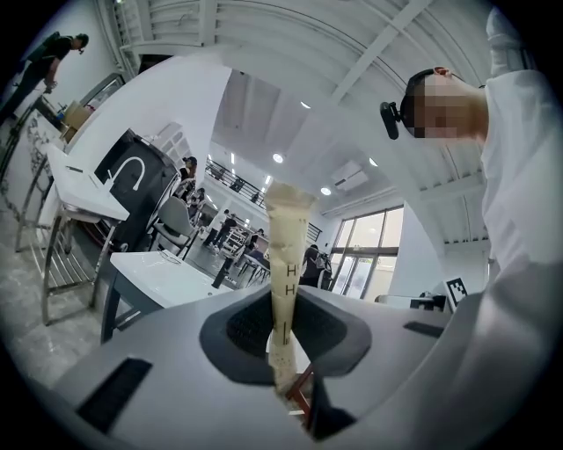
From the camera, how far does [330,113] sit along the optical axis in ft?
3.769

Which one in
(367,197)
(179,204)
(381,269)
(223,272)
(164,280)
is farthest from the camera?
(367,197)

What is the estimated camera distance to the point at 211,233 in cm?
427.5

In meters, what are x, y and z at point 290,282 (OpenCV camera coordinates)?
(0.006, 0.038, 0.079)

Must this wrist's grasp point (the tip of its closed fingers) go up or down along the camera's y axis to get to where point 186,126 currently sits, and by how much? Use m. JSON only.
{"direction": "up", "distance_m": 1.932}

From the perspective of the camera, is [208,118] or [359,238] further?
[359,238]

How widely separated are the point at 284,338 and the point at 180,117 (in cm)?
305.4

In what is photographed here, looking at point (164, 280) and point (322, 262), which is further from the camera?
point (322, 262)

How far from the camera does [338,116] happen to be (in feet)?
3.770

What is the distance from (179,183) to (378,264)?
5383 millimetres

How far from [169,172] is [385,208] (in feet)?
20.660

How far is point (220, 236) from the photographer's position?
4.653 meters

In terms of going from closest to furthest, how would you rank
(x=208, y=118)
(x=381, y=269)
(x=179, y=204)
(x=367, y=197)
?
(x=179, y=204)
(x=208, y=118)
(x=381, y=269)
(x=367, y=197)

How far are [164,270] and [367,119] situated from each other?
2060 mm

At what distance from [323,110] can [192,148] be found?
2.882 metres

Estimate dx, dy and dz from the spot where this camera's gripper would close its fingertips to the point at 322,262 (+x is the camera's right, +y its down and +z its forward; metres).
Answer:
(0.666, 0.597, 1.969)

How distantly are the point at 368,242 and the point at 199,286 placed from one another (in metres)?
5.478

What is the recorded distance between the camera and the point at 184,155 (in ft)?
7.344

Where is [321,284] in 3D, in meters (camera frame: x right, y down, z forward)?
(0.625, 0.960, 1.912)

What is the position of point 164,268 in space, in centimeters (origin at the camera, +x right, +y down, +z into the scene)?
(-49.9, 19.6, 44.4)

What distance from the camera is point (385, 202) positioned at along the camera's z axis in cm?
454.5

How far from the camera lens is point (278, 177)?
6372mm

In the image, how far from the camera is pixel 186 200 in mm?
1892

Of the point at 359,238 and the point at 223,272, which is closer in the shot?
the point at 223,272

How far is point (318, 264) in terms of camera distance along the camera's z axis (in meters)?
2.055

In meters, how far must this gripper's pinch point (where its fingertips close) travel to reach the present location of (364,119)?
1.791

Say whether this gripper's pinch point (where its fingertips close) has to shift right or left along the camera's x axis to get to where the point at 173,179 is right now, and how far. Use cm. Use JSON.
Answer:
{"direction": "left", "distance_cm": 114.6}
